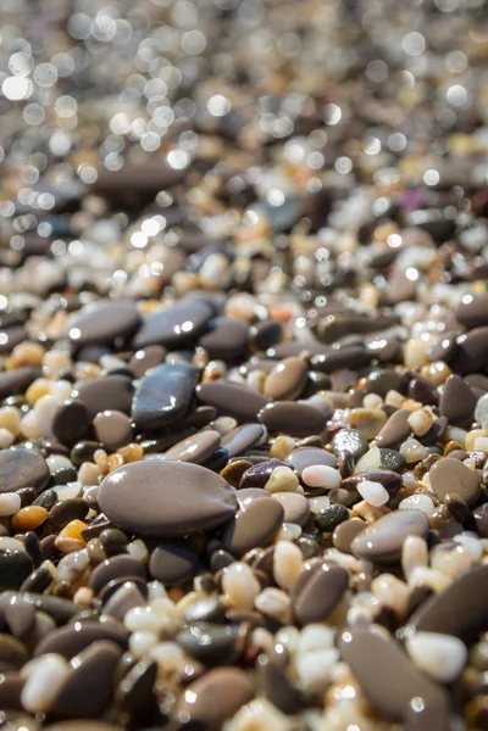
Prompt: Am I right that the tan pebble located at 287,563 is closer to the camera than the spot at 122,397, or not? Format: JSON
Response: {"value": true}

Prompt: I'm trying to tell which is farther from the camera, the spot at 51,352 or the white pebble located at 438,654. Format: JSON
Response: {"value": "spot at 51,352"}

Prompt: How far into the scene is the brown pebble located at 253,526, counting from the camera, in inches? Format: JSON
Response: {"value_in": 10.7}

Prompt: What is the range offset of the spot at 223,406 behind the cream colored pebble located at 43,681, in inches? Format: JSON
Response: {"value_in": 2.8}

Prompt: Is the spot at 264,568 less than 26 inches from the camera? Format: JSON
Response: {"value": true}

Prompt: I want to know how far the white pebble located at 438,654 is from the cream colored pebble located at 43,681. (in inches) Format: JSON
Response: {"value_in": 2.9}

